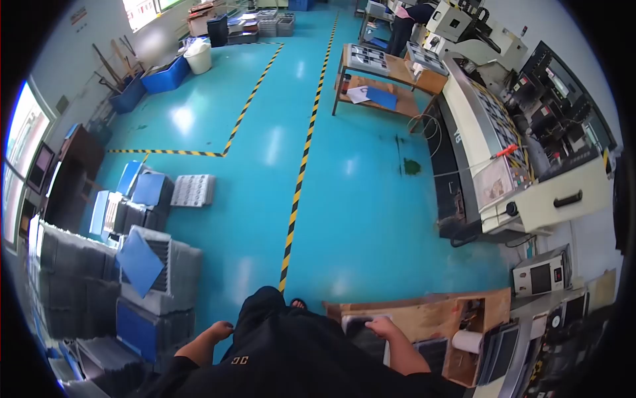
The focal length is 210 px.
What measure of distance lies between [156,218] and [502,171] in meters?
2.170

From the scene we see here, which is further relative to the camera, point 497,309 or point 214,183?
point 214,183

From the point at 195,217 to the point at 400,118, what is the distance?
2.045 meters

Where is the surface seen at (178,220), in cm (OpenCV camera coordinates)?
(-102.3, 14.6, 124.4)

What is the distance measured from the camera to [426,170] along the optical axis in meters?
1.716

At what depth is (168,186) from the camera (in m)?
1.229

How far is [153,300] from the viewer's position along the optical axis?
65.7 centimetres

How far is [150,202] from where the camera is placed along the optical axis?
1068mm

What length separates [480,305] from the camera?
722 mm

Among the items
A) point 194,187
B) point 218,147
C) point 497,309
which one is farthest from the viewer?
point 218,147

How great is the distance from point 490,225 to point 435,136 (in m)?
1.118

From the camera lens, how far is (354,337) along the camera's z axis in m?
0.626

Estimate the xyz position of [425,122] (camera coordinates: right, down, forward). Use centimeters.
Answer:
(112.4, -81.9, 180.7)

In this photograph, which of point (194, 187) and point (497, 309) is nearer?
point (497, 309)

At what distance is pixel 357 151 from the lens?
1.741 meters

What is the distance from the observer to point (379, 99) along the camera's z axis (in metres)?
1.669

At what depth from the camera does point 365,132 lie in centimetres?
181.1

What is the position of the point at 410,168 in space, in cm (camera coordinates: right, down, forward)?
(84.3, -29.8, 172.3)

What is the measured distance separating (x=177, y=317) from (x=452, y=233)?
184.0 cm

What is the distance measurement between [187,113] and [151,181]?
3.177 feet

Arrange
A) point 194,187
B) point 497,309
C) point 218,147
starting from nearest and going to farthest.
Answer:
point 497,309
point 194,187
point 218,147

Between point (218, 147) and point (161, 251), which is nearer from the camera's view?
point (161, 251)

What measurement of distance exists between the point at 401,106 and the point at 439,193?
927 millimetres
